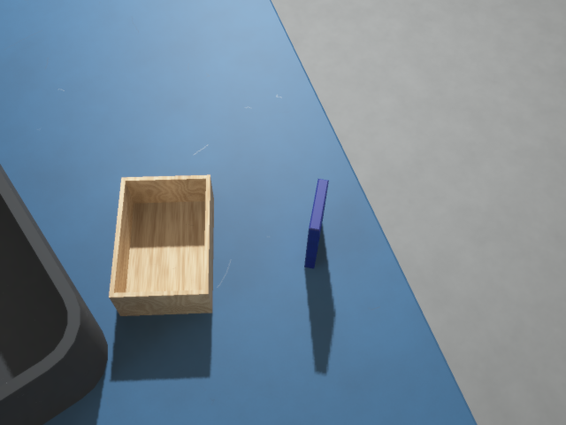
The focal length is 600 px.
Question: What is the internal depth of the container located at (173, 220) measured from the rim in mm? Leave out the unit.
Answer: 30

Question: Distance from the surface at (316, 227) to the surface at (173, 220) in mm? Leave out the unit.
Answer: 116

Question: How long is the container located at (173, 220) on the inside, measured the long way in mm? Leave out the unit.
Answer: 82

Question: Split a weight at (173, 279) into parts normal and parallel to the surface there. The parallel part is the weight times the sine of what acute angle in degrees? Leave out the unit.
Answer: 0

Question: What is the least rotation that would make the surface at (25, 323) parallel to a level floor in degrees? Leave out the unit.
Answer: 0

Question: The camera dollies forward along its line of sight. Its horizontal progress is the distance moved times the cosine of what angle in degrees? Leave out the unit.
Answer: 60

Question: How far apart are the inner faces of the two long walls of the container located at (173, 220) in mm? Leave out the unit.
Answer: 55

